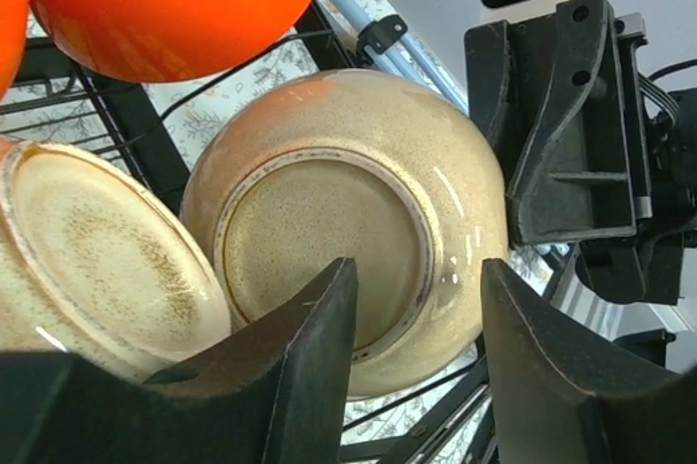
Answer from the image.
### Would you say the cream bowl at (349, 170) is less than 6 cm from the gripper's fingertips? (Y/N)
Y

